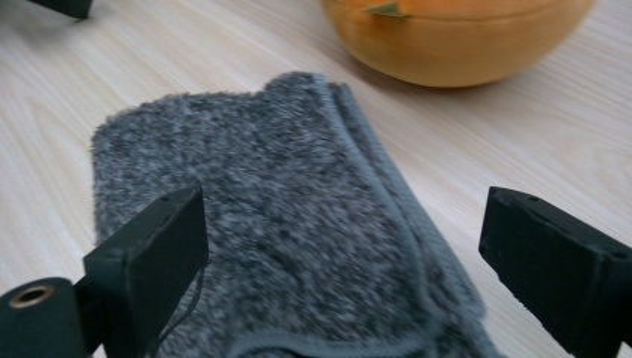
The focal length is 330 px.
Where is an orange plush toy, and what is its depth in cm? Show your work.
Position in the image: (437, 42)
Opposite edges: (343, 43), (558, 43)
Apparent span = 558 − 343 = 215 px
Physical span ≈ 10.4 cm
Depth = focal length × physical span / apparent span = 330 × 10.4 / 215 = 16.0 cm
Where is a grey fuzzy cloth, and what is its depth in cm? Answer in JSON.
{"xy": [336, 281], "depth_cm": 13.3}
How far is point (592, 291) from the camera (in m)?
0.061
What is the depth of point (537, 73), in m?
0.200
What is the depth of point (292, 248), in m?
0.140
